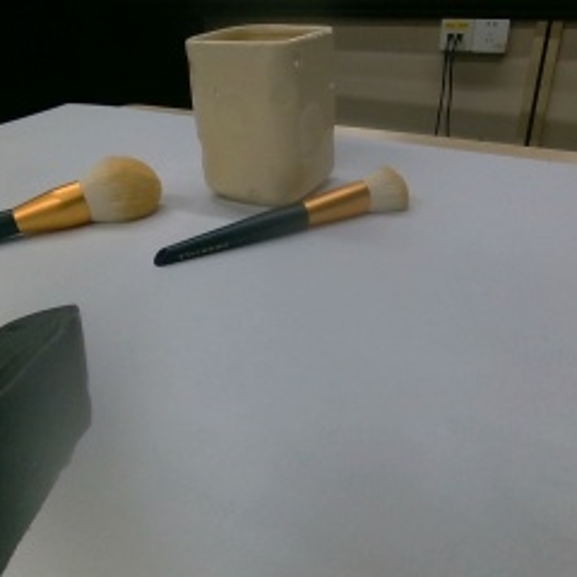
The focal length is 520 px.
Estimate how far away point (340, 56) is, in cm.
155.5
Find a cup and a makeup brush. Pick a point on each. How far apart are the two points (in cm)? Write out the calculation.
Cup: pixel (263, 87), depth ≈ 31.9 cm
Makeup brush: pixel (114, 198), depth ≈ 35.0 cm
Difference across the image ≈ 11.9 cm
Depth difference = 35.0 - 31.9 = 3.1 cm
Total distance = √(difference across the image² + depth difference²) = √(11.9² + 3.1²) = 12.3 cm
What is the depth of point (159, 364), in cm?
23.2
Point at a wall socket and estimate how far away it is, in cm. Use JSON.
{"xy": [482, 34], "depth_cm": 133.8}
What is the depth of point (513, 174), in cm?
40.4
